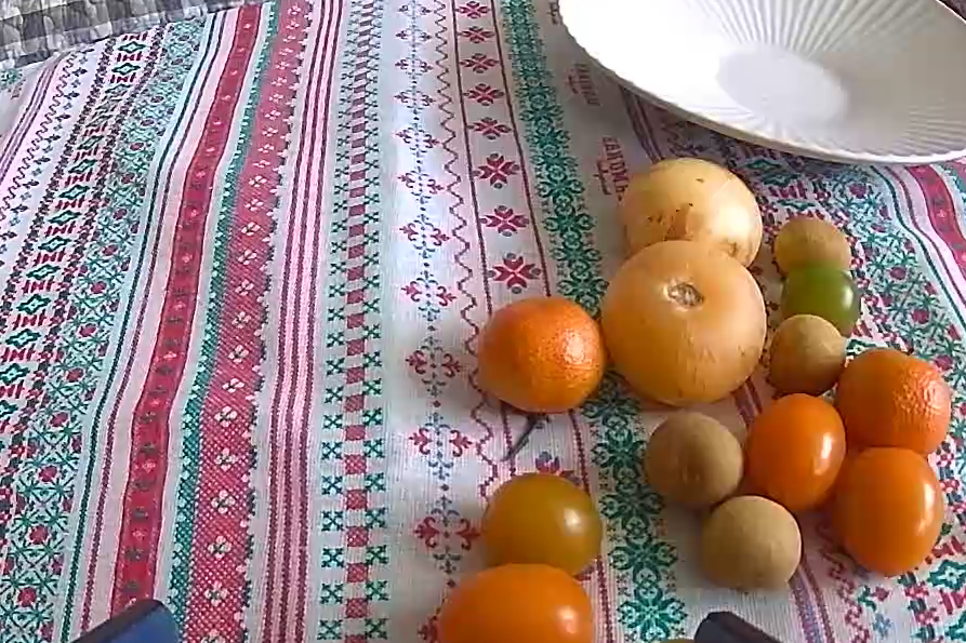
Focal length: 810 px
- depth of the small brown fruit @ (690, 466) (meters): 0.212
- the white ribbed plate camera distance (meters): 0.348
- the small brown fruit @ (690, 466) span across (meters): 0.027
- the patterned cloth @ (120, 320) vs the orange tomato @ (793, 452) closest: orange tomato
